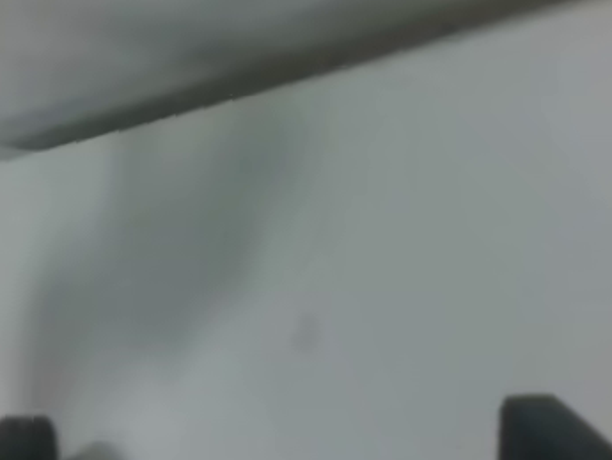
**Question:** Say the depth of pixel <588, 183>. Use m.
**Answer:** 0.331 m.

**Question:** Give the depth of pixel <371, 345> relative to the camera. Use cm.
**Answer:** 40.5 cm.

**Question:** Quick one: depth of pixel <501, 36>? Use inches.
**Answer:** 14.5 in.

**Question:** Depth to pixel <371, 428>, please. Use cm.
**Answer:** 40.0 cm.

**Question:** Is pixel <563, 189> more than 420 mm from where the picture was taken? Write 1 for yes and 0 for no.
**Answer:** 0

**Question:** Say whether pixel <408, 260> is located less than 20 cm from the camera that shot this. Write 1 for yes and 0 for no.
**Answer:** 0

